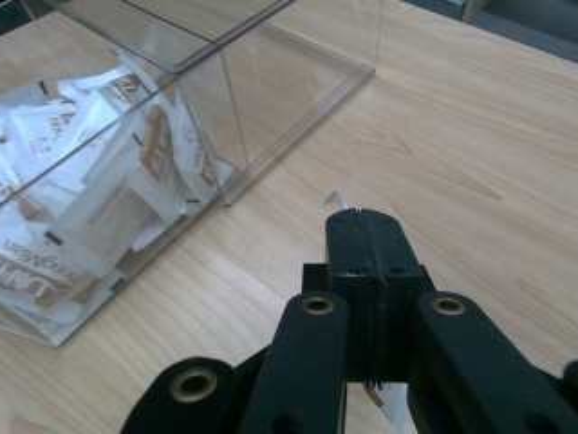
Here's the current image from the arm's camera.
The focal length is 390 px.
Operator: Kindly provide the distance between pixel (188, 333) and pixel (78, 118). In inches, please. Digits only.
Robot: 5.6
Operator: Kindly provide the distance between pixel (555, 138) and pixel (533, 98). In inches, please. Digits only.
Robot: 1.8
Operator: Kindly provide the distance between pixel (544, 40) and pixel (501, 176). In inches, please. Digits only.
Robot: 54.4
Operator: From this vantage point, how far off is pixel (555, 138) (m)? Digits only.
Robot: 0.285
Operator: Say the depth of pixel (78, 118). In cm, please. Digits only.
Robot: 24.2
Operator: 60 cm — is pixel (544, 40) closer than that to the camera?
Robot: no
